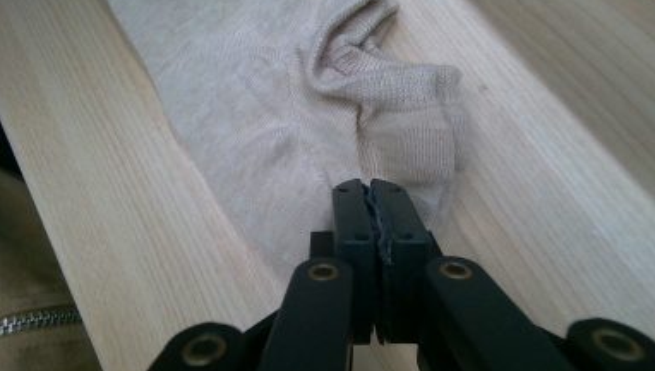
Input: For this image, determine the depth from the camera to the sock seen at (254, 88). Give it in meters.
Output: 0.129
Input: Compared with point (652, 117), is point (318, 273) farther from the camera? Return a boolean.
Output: false
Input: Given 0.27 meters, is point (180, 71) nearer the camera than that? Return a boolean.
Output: true
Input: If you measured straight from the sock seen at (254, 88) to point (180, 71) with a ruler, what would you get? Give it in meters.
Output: 0.037
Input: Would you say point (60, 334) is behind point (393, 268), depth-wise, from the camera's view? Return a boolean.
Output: true
